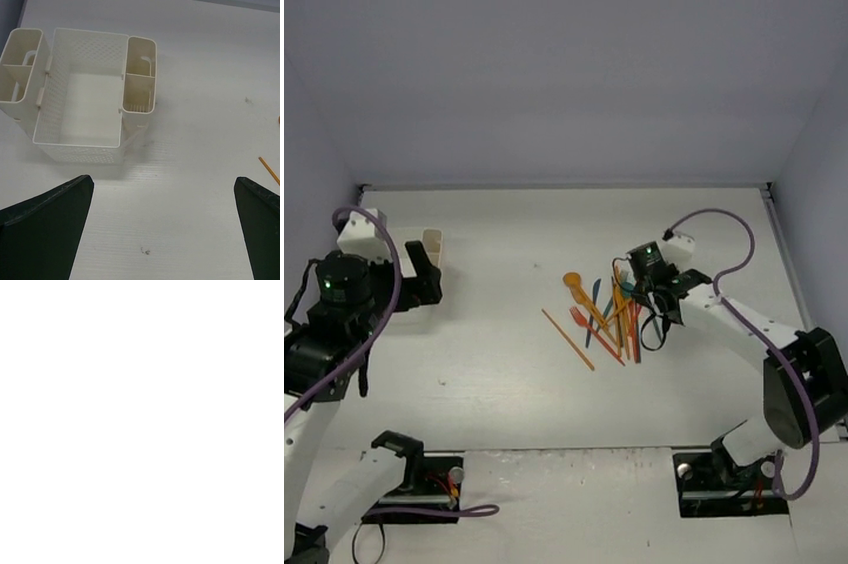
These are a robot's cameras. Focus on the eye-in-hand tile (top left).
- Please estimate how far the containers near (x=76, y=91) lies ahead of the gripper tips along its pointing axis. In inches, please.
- 12.1 inches
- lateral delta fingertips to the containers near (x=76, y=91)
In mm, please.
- 179 millimeters to the left
